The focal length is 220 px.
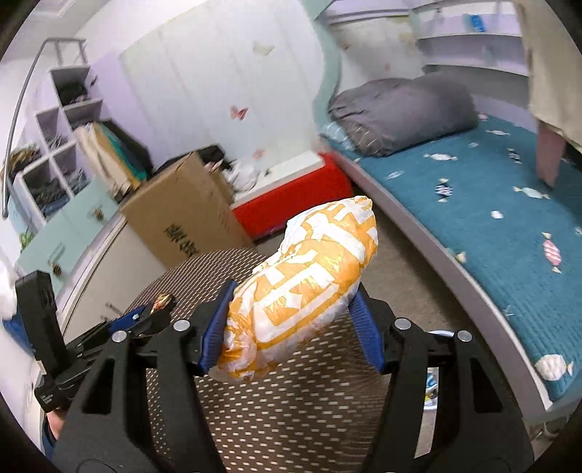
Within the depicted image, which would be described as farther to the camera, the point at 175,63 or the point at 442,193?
the point at 175,63

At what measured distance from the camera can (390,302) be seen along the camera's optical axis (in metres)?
0.926

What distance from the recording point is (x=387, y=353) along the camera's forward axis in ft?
0.202

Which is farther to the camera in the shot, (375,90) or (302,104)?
(302,104)

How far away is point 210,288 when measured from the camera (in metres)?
0.379

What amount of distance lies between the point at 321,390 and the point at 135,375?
0.202 meters

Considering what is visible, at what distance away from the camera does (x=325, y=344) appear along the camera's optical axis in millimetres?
229

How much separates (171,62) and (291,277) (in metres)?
1.800

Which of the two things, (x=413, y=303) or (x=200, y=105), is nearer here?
(x=413, y=303)

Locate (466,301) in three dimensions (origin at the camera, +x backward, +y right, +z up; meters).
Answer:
(-0.487, 0.519, -0.231)

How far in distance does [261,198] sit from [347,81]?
1.104 meters

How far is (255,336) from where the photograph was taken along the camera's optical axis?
8.1 centimetres

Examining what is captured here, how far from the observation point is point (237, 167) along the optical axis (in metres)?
1.485

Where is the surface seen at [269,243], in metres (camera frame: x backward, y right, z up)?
(-1.628, -0.164, -0.139)

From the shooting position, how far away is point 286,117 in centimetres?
152.3

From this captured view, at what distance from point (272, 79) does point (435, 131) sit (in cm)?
113.2

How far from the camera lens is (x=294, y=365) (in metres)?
0.219

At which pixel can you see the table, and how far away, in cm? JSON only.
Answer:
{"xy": [291, 411], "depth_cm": 17.4}
